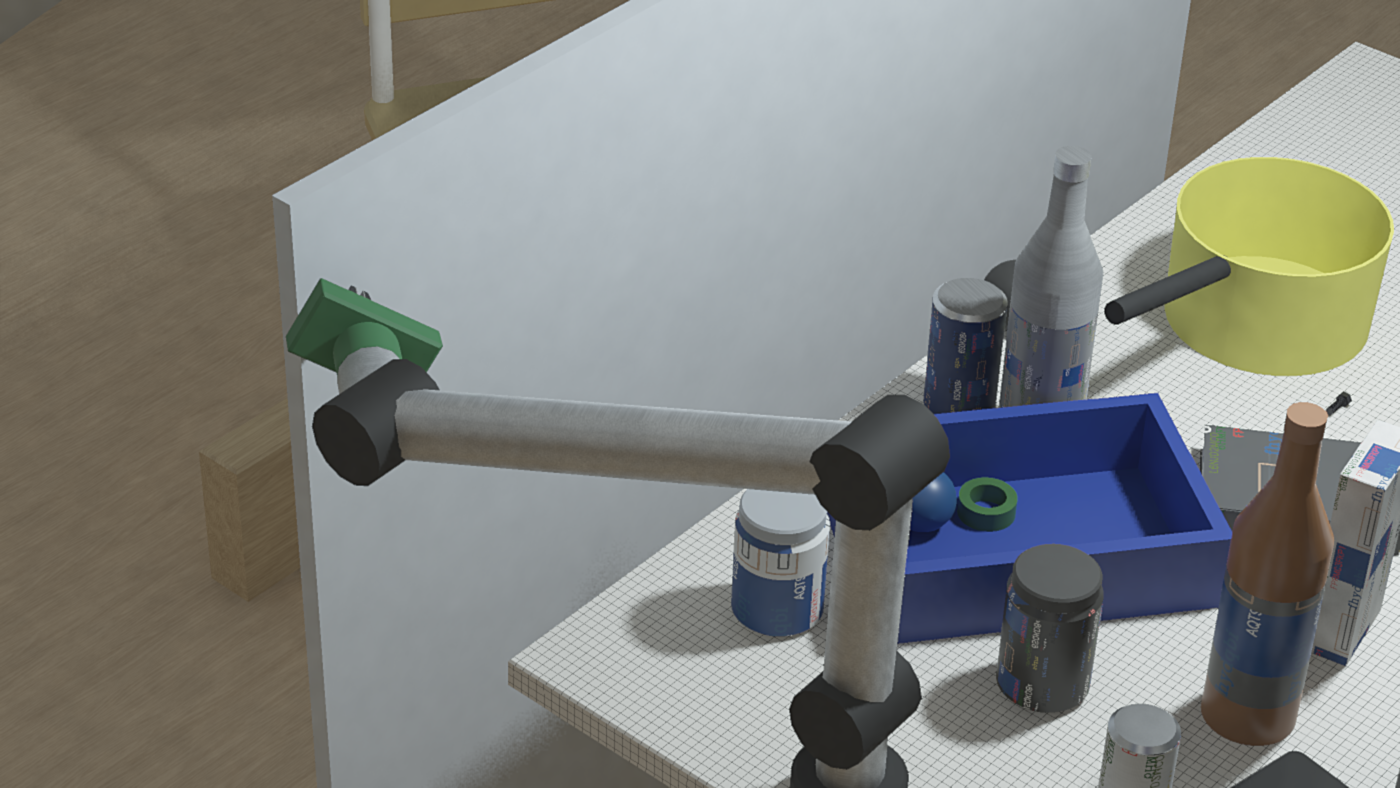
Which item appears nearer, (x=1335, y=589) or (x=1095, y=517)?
(x=1335, y=589)

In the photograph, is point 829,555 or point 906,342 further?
point 906,342

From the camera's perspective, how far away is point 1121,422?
248.5cm

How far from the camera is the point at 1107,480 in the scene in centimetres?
250.5

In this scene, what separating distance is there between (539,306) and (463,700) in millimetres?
413

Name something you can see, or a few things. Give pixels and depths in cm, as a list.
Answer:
- box (1361, 544): 225.2 cm
- can (964, 346): 250.9 cm

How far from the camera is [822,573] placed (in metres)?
2.31

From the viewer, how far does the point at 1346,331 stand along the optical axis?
8.622 feet

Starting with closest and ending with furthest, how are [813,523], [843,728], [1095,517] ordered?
[843,728], [813,523], [1095,517]

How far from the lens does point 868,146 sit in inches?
111.98

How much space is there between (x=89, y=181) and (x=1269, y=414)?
2.35m

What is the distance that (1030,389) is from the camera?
2.48 m

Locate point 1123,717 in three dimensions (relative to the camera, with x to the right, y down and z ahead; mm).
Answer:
(308, 235, 2077)

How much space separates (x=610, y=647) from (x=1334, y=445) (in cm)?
67.9

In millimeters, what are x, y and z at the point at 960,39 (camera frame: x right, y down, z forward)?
(265, -360, 2898)

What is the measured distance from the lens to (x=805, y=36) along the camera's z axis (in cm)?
266.9

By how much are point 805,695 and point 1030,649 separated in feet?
0.74

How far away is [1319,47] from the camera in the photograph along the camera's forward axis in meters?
4.83
